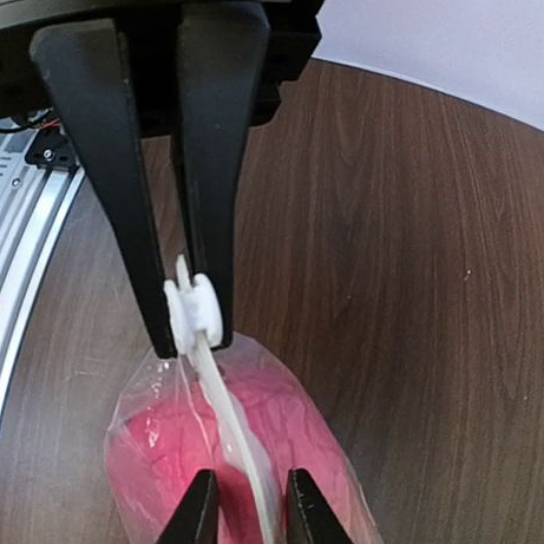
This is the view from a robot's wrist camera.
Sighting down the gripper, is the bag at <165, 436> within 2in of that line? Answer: Yes
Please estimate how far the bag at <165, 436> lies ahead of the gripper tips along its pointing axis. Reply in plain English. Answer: For the fingertips to be even with the bag at <165, 436>, the arm must advance 0.009m.
